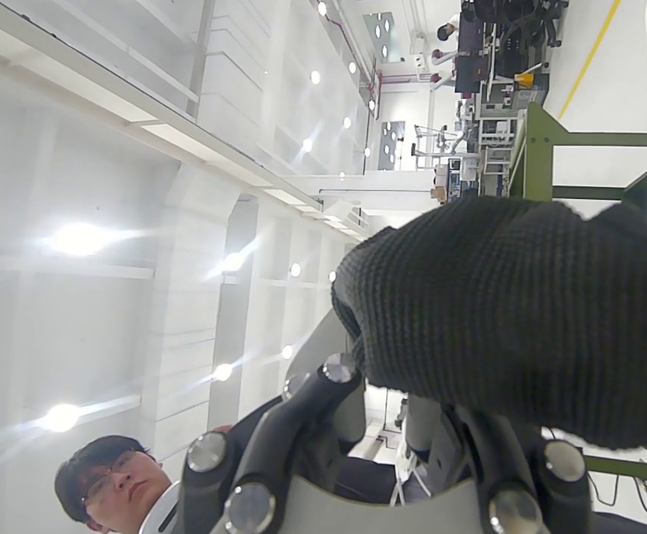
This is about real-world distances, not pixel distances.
* **distance the spot at pixel (451, 333) to the spot at pixel (260, 393):** 625.4 cm
* **more distant: the spot at pixel (164, 272) or the spot at pixel (570, 318):** the spot at pixel (164, 272)
* **straight-line distance the spot at pixel (597, 276) to the spot at pixel (544, 330):** 1.7 cm
* **range offset the spot at pixel (179, 194) behind the spot at pixel (597, 276):** 431.0 cm
* **farther one between the spot at pixel (260, 393) and the spot at pixel (451, 333):** the spot at pixel (260, 393)
* **camera depth of the spot at pixel (544, 330):** 7.5 cm
